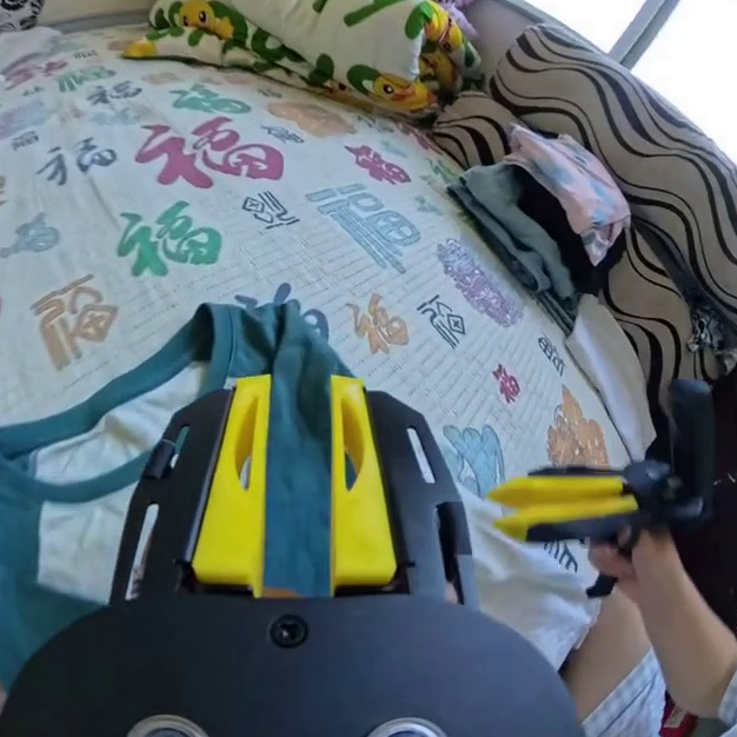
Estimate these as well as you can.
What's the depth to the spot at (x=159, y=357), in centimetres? Close to 23 centimetres.
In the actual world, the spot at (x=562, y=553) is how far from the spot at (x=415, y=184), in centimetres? Best guess: 65 centimetres.
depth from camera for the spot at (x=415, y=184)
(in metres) Somewhere near 0.60 metres.
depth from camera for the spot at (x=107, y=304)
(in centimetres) Looks like 23 centimetres.
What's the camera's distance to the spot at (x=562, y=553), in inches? Around 13 inches.
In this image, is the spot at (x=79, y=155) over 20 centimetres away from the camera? Yep
